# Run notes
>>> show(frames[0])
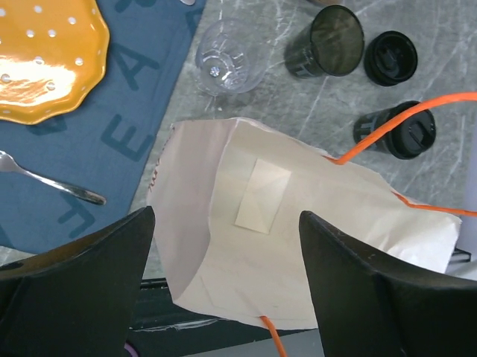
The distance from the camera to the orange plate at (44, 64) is 0.336 metres.
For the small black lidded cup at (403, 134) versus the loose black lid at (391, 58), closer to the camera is the small black lidded cup.
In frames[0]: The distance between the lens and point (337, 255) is 0.094 metres.
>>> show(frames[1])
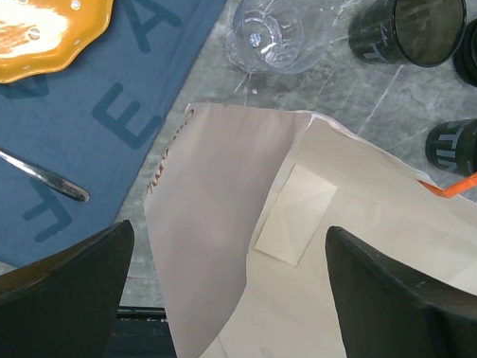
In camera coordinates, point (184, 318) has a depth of 0.159 metres.
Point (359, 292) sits 0.106 metres from the camera.
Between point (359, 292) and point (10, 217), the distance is 0.344 metres.
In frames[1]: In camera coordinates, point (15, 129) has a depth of 0.338 metres.
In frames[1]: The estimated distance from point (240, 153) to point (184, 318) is 0.082 metres.
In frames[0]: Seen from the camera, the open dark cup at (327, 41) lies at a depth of 0.442 metres.
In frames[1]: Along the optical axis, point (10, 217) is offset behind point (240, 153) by 0.158 metres.
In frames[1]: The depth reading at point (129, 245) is 0.145 metres.
